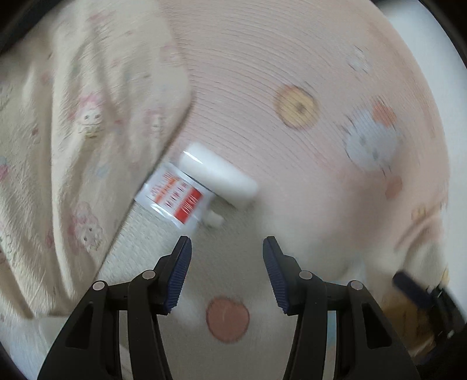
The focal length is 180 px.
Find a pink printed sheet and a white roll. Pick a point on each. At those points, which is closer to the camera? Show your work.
Pink printed sheet: pixel (291, 58), depth ≈ 18.5 cm
White roll: pixel (217, 178), depth ≈ 21.8 cm
Compare the depths: 18.5 < 21.8
Closer to the camera: pink printed sheet
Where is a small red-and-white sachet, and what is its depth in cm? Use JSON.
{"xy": [172, 194], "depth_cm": 19.8}
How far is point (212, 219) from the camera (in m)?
0.220
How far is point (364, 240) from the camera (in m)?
0.362
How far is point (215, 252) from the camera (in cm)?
20.3
